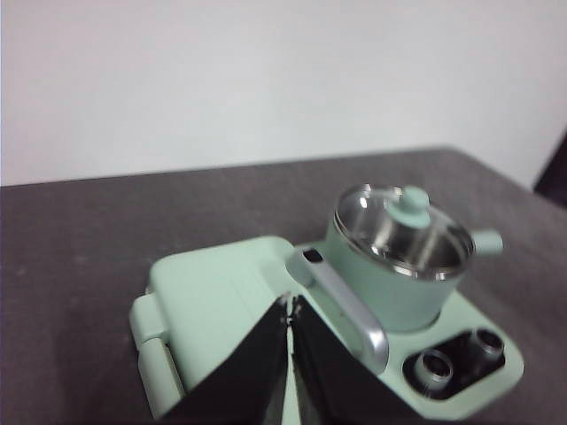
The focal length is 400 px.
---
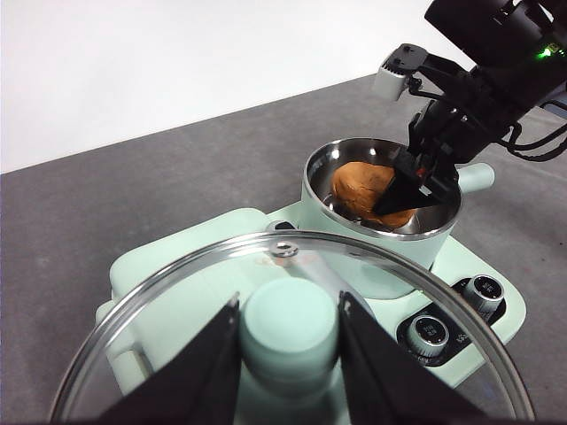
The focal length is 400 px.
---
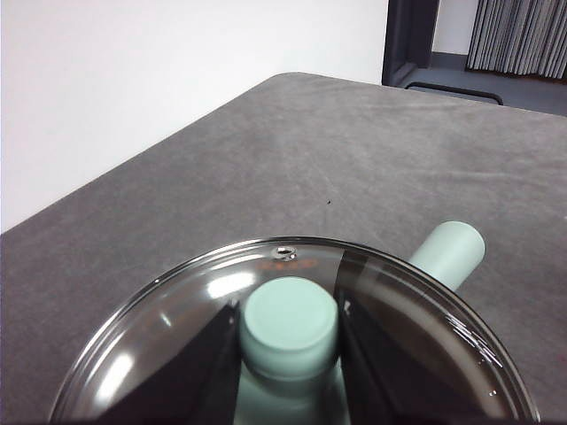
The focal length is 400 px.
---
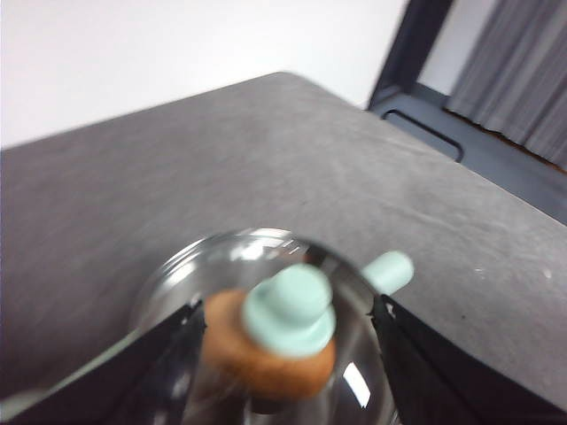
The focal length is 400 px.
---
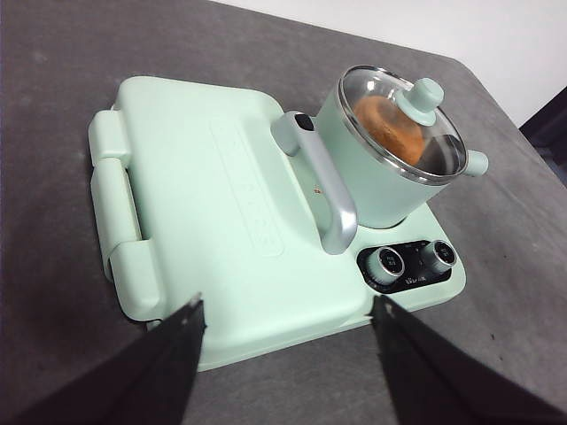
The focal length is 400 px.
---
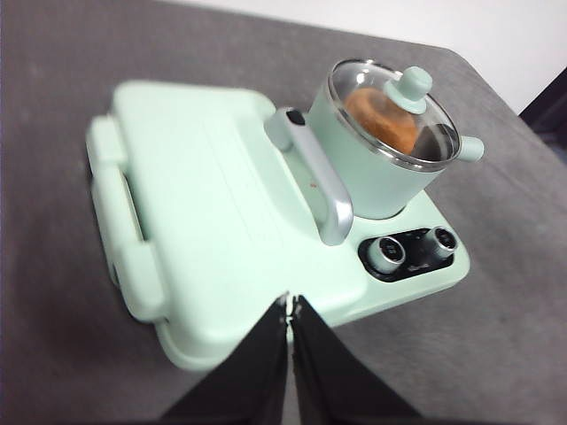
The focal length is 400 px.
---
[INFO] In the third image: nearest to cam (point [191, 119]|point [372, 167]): point [372, 167]
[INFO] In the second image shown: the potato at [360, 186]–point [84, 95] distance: 43.4 centimetres
